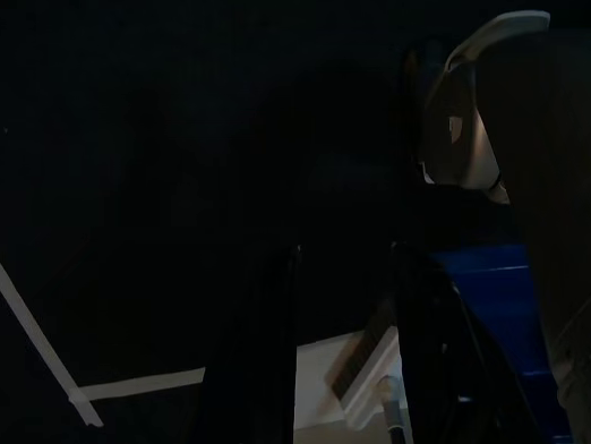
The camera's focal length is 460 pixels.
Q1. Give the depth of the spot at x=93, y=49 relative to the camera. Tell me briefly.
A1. The depth of the spot at x=93, y=49 is 561 mm.

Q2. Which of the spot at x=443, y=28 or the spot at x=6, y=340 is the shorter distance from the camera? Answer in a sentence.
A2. Between the spot at x=6, y=340 and the spot at x=443, y=28, the nearer to the camera turns out to be the spot at x=443, y=28.

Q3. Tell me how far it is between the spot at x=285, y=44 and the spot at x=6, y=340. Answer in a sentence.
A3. The segment joining the spot at x=285, y=44 and the spot at x=6, y=340 has a length of 640 mm.

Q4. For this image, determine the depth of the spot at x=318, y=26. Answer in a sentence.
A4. The camera is separated from the spot at x=318, y=26 by 550 mm.

